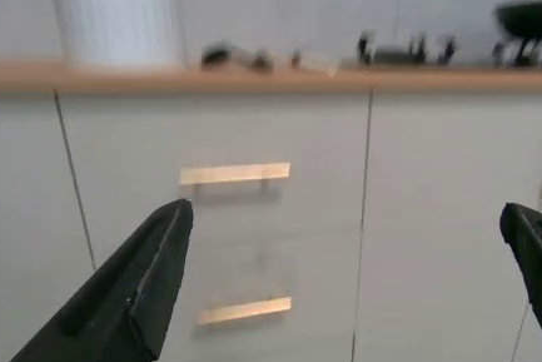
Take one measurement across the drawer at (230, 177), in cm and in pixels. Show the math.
Real size ≈ 41.5 cm
Edges: (77, 178), (363, 177)
Size in pixels = √((363 − 77)² + (178 − 177)²) = 286 px
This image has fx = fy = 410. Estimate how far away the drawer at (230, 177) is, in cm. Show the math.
Distance from the camera = focal length × real size / size in pixels = 410 × 41.5 / 286 = 59.5 cm
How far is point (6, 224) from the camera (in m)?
0.536
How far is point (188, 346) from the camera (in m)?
0.696
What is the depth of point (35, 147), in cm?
51.1
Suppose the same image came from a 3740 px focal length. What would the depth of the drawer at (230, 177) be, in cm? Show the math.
Distance from the camera = focal length × real size / size in pixels = 3740 × 41.5 / 286 = 542.7 cm
